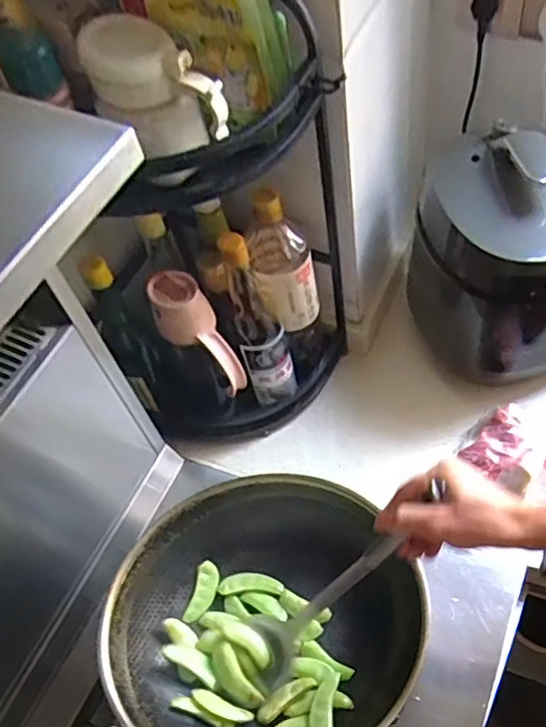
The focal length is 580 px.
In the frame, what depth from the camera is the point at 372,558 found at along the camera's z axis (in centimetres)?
51.1

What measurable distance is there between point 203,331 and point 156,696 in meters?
0.419

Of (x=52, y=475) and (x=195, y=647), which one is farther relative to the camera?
(x=52, y=475)

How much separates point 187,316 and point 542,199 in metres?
0.454

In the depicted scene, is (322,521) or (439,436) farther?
(439,436)

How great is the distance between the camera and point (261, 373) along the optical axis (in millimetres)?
824

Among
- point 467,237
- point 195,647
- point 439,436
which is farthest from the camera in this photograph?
point 439,436

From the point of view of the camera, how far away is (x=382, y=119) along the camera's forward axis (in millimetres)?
910

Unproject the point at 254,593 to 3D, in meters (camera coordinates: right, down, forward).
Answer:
(-0.027, 0.275, 0.665)

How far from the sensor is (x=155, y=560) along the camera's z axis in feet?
2.156

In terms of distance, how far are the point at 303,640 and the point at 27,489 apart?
467 mm

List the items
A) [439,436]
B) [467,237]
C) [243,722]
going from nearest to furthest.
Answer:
[243,722]
[467,237]
[439,436]

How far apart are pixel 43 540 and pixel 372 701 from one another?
0.563 meters

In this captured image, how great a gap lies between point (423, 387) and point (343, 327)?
0.151 m

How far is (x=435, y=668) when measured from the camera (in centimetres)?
59.7

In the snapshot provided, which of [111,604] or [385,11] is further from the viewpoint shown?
[385,11]

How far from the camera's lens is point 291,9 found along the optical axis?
66.5 cm

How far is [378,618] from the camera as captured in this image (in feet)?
1.985

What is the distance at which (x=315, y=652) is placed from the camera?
605mm

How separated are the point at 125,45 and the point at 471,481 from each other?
437mm

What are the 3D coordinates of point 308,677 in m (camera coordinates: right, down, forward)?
(0.029, 0.344, 0.579)

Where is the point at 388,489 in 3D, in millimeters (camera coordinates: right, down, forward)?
(159, 179, 797)

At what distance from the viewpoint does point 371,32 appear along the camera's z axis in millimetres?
851
